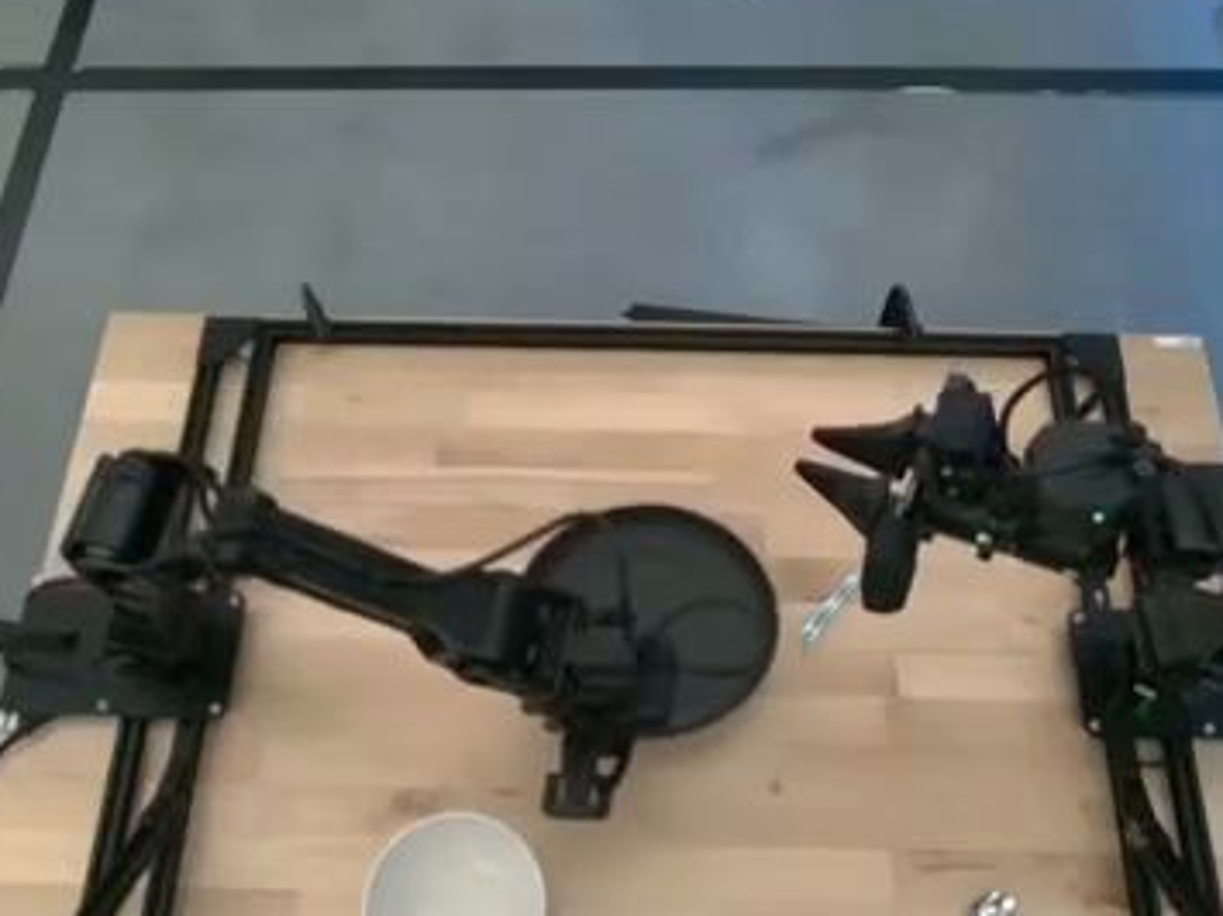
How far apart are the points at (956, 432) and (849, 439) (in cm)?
11.3
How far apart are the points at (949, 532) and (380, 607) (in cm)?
38.3
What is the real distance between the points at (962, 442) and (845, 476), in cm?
9.9
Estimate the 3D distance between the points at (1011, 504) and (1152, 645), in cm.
30.6
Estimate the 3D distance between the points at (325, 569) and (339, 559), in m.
0.012
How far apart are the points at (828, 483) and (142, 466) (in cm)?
45.7
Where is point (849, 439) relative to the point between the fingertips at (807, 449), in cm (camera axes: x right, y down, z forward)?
2.9, -0.7, -0.3
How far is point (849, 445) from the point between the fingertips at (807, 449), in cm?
3.1
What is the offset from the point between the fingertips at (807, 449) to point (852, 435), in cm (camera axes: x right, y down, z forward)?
3.1, -0.9, -0.7
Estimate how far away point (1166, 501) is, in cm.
70.2
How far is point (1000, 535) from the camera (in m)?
0.725
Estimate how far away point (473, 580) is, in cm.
75.4
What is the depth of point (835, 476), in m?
0.761
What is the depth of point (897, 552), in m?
0.694
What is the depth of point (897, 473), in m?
0.801
